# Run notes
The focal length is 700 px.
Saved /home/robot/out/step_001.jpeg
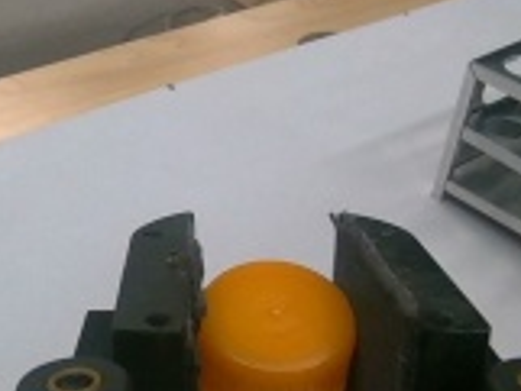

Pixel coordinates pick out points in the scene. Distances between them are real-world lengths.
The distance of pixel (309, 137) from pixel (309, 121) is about 1.6 centimeters.
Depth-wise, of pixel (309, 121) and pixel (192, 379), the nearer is pixel (192, 379).
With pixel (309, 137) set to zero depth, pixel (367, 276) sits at -30.5 centimeters.
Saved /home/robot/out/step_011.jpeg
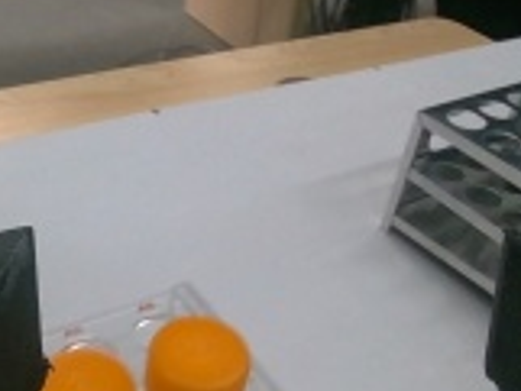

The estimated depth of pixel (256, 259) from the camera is 35.9 centimeters.
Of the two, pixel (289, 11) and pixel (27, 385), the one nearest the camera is pixel (27, 385).
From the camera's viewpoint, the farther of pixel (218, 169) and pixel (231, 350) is pixel (218, 169).
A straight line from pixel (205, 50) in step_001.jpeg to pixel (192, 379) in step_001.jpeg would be 46.0 centimeters long.
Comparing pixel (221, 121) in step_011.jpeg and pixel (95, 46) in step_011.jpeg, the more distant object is pixel (95, 46) in step_011.jpeg.
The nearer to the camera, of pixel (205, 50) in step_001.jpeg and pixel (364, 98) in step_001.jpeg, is pixel (364, 98) in step_001.jpeg.
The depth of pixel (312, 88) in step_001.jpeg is 43.9 centimeters.
